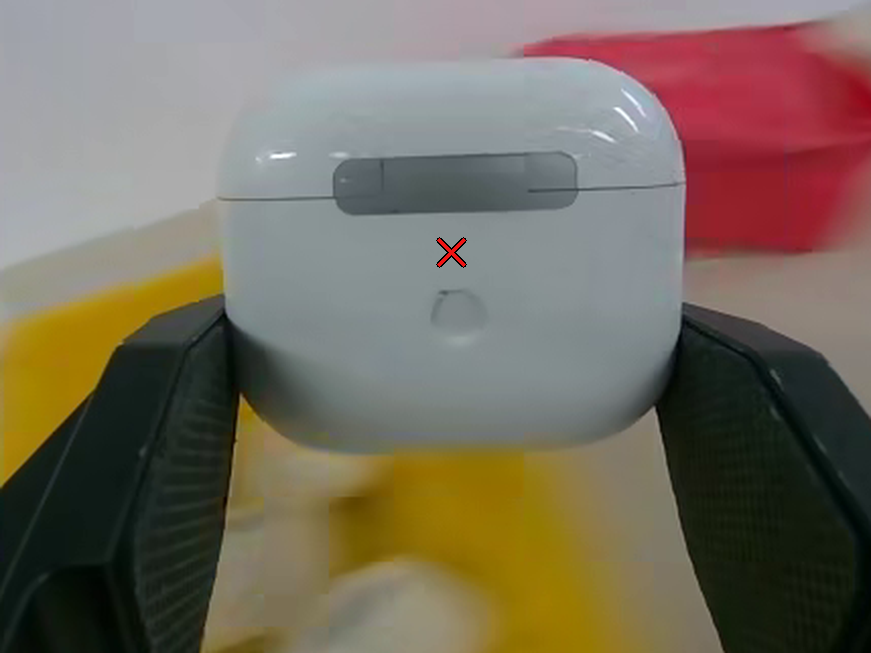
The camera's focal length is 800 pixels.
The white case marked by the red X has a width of 0.051 m.
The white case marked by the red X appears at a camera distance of 0.087 m.
